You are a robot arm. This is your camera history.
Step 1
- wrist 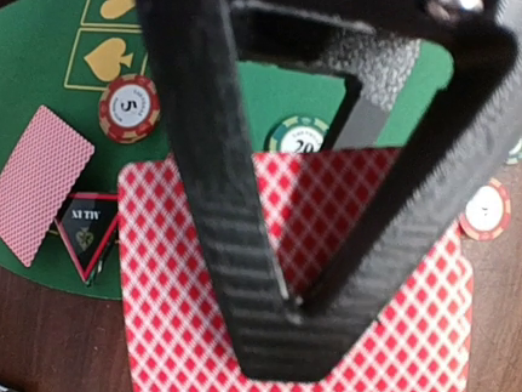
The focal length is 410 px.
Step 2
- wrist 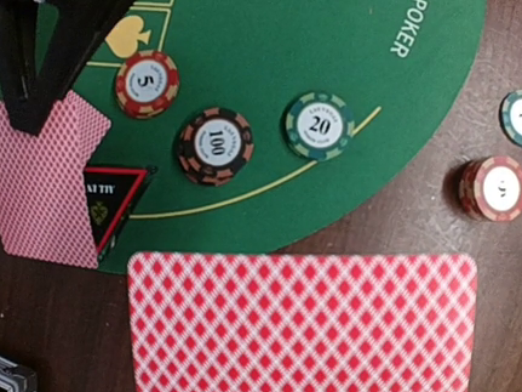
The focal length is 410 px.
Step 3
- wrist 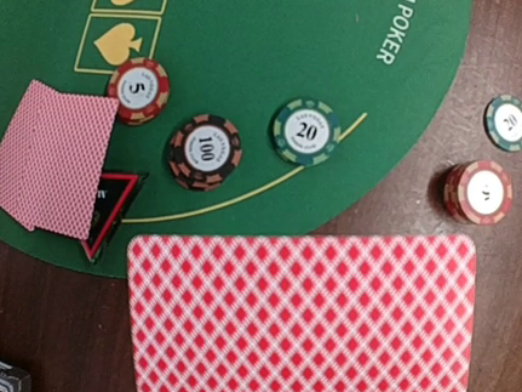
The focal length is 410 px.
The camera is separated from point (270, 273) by 3 inches.
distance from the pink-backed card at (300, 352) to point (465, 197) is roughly 8 inches
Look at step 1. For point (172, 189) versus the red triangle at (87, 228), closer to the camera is point (172, 189).
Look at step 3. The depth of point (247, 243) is 3 inches.
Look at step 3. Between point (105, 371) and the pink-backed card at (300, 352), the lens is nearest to the pink-backed card at (300, 352).
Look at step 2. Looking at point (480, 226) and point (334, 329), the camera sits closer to point (334, 329).
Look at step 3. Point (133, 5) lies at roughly 10 inches from the camera.
